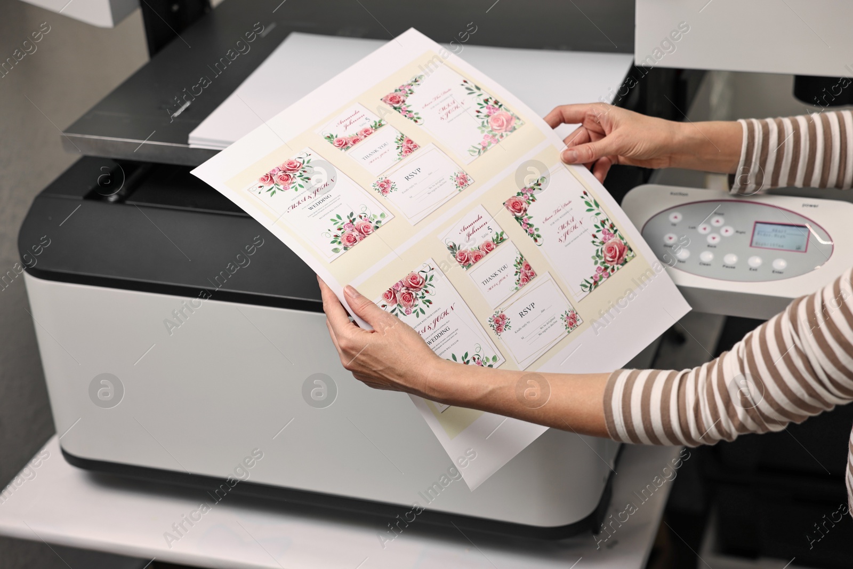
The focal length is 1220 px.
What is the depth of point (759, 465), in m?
1.67
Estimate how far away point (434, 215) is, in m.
1.23
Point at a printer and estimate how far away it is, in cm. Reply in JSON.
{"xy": [245, 366], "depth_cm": 132.2}
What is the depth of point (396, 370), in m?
1.16
